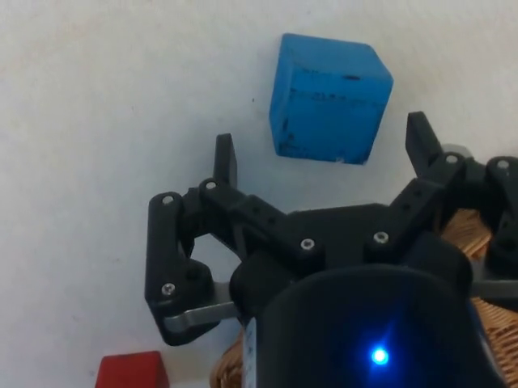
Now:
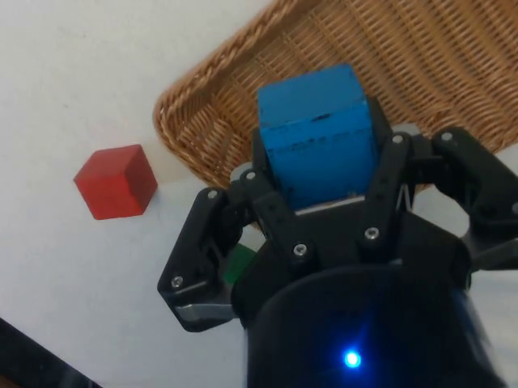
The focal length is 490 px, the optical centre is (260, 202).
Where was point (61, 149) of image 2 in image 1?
[60, 355]
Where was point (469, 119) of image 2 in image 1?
[507, 344]
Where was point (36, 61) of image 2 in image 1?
[51, 279]
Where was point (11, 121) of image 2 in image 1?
[2, 330]
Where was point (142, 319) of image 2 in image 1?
out of view
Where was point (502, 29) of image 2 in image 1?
out of view
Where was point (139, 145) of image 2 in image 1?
[158, 353]
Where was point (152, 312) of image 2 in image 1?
out of view
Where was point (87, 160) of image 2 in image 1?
[98, 374]
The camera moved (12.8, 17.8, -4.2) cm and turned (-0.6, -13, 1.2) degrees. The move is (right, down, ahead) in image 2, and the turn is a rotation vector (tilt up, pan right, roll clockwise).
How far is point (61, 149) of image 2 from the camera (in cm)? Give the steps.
Same point in image 1: (60, 355)
Lens distortion: small
Without the rotation = (60, 355) rotated by (0.6, 13, -1.2) degrees = (184, 343)
Disparity in y = 343 - 149 = 194 px
Pixels from centre = 343 - 202 = 141 px
Depth = (focal length * move down - pixels from centre * move ahead) / disparity = (490 * 17.8 - 141 * (-4.2)) / 194 = (8722 - (-592.2)) / 194 = 9314.2 / 194 = 48.0 cm
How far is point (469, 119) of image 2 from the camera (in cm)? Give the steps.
Same point in image 1: (507, 344)
Lens distortion: small
Without the rotation = (507, 344) rotated by (0.6, 13, -1.2) degrees = (670, 354)
Disparity in y = 354 - 119 = 235 px
Pixels from centre = 354 - 202 = 152 px
Depth = (focal length * move down - pixels from centre * move ahead) / disparity = (490 * 17.8 - 152 * (-4.2)) / 235 = (8722 - (-638.4)) / 235 = 9360.4 / 235 = 39.8 cm
